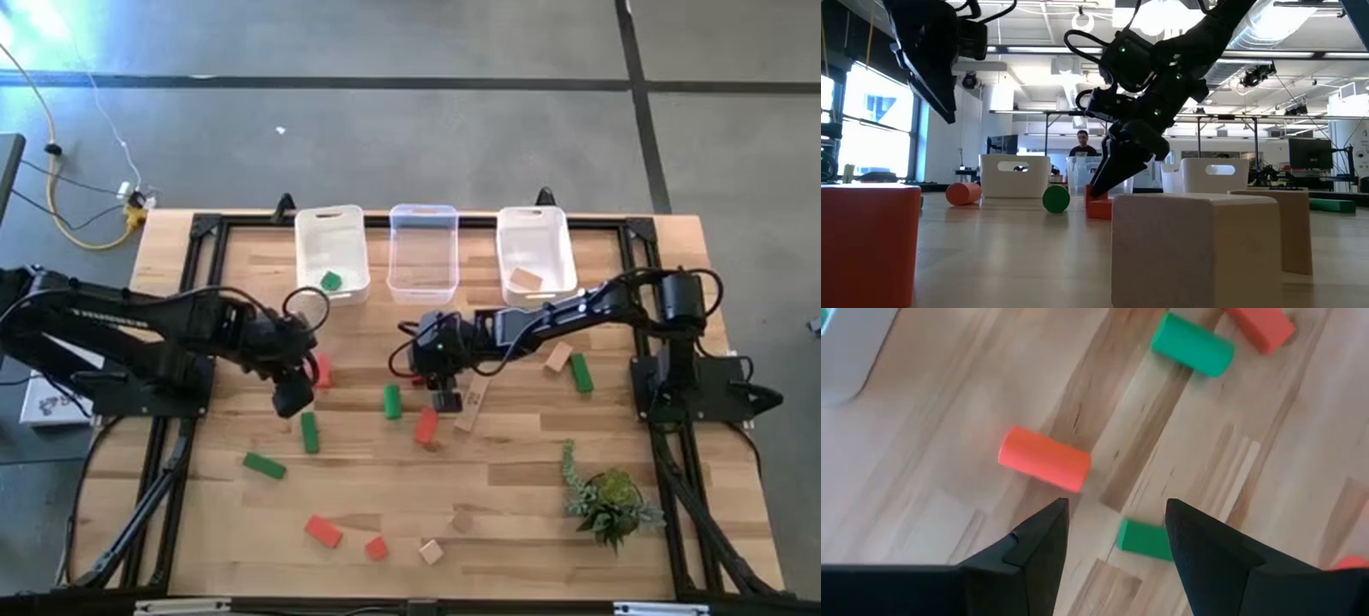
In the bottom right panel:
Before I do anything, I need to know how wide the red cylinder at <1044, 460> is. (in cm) Probably around 3.0 centimeters.
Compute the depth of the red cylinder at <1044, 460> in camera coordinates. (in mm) Maybe 193 millimeters.
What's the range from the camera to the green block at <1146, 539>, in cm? Around 21.5 centimeters.
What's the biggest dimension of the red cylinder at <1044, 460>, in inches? 2.4 inches.
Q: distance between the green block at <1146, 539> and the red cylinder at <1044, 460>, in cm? My estimate is 9.9 centimeters.
